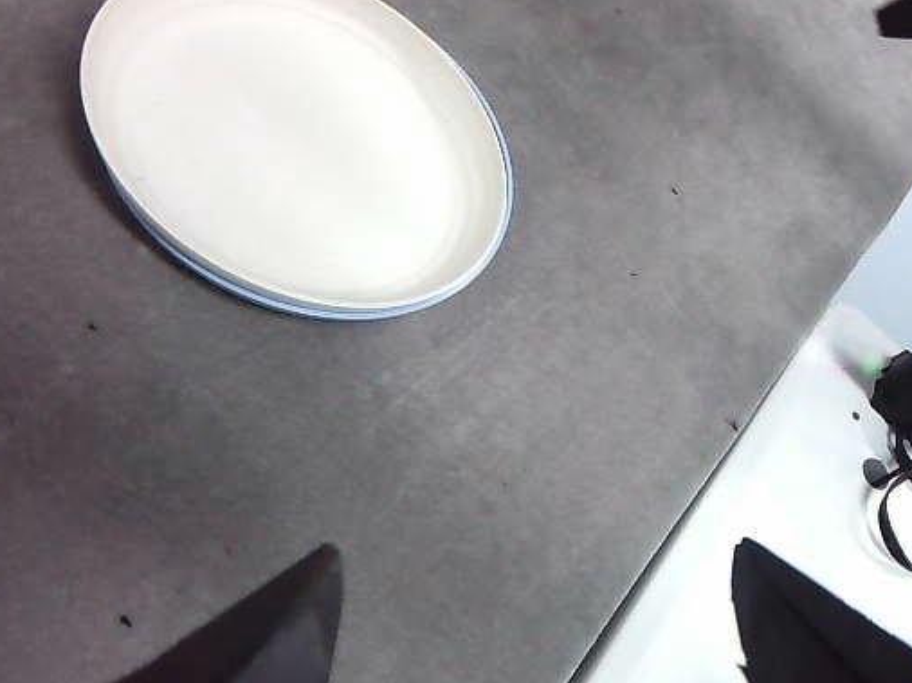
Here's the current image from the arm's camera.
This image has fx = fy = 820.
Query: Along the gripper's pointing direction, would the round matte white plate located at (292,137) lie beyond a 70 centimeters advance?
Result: no
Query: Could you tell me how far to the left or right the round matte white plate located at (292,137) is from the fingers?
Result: From here, 12.7 centimeters left.
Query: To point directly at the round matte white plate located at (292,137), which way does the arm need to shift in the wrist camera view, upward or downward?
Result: Move up in the image.
